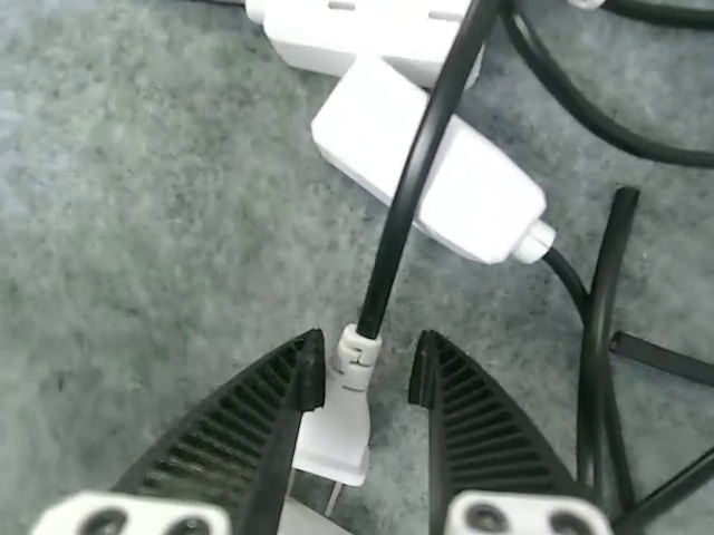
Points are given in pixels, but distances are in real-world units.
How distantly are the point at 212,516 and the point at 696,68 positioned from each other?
0.143 meters

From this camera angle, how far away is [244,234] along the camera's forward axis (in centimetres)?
13.4

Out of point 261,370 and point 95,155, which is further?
point 95,155

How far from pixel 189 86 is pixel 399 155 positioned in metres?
0.066

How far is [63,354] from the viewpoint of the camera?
140 millimetres

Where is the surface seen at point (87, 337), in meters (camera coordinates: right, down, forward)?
(-0.077, 0.019, 0.139)

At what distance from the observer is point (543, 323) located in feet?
0.428

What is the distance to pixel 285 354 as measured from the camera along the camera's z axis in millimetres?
115

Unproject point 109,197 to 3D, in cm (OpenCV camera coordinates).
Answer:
(-6.9, -1.9, 13.5)

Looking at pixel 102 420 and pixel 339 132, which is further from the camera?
pixel 102 420

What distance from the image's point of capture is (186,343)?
13.7 centimetres

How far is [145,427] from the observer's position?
0.140 m

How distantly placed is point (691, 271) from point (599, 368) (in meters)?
0.038

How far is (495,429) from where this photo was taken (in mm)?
93

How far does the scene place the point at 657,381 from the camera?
0.425 ft

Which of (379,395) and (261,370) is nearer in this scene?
(261,370)

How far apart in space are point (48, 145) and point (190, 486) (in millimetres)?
106

